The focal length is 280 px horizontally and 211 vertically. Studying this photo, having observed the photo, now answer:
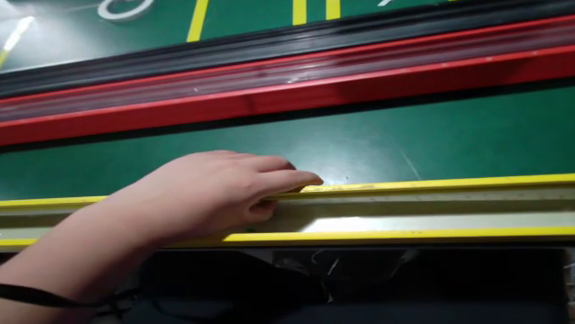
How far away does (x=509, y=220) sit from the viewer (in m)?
0.230

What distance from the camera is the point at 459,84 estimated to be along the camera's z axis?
302 mm

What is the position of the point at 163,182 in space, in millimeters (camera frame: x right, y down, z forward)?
(-90, 22, 222)

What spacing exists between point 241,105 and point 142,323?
0.451 m

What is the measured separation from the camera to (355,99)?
1.085ft

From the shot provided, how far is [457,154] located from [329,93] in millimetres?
166

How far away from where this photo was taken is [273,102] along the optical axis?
35.3 centimetres

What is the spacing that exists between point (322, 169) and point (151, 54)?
0.302 m

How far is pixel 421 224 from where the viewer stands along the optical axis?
0.256m

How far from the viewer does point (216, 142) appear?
0.392 metres

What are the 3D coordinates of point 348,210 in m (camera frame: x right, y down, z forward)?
(0.063, 0.067, 0.283)

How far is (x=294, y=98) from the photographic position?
13.53 inches

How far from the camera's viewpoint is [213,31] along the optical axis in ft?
1.717

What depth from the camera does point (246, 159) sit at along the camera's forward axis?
244 millimetres

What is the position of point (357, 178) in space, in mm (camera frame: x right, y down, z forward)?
(78, 25, 305)
